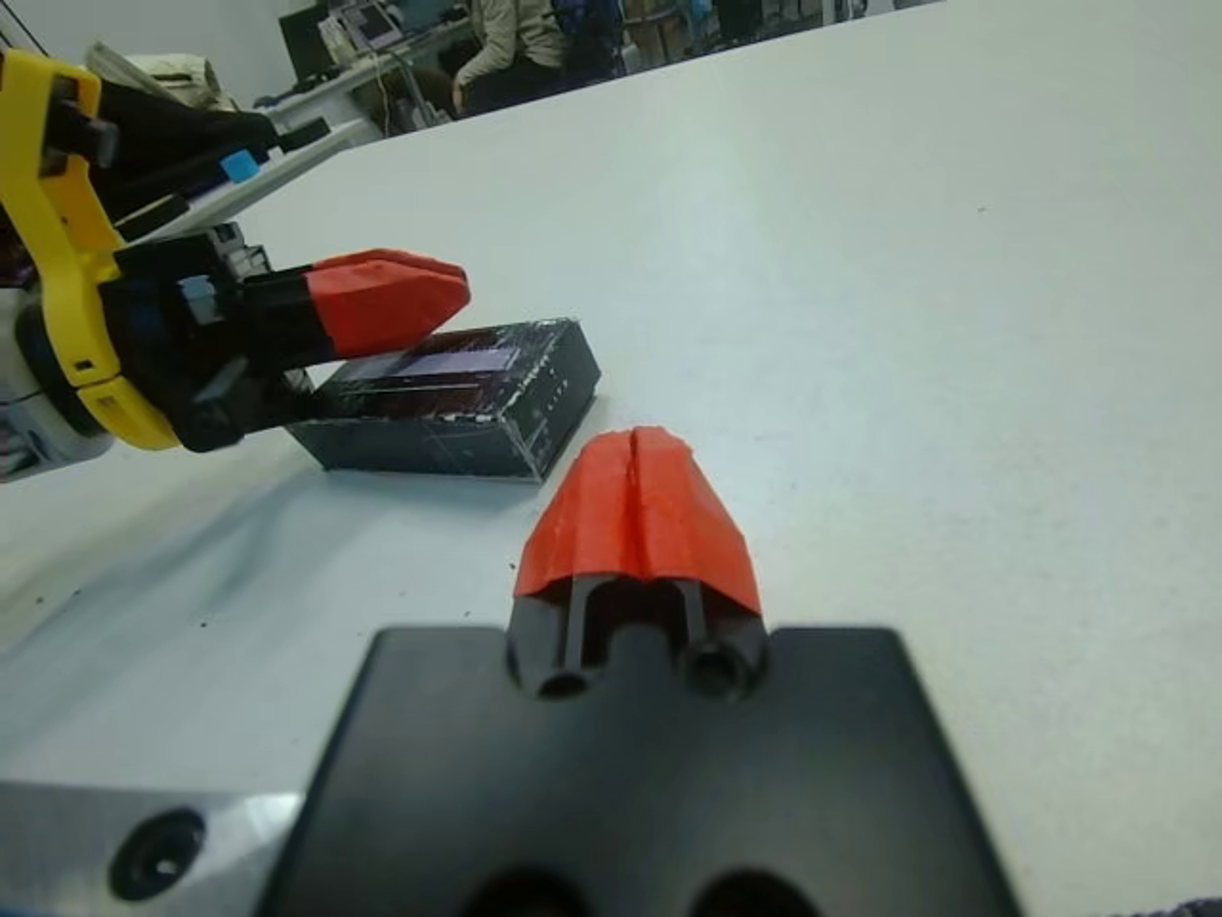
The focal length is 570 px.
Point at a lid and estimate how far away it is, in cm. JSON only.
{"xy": [459, 390], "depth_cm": 18.9}
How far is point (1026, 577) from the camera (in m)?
0.12
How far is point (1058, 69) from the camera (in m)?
0.30
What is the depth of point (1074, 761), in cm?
9.4
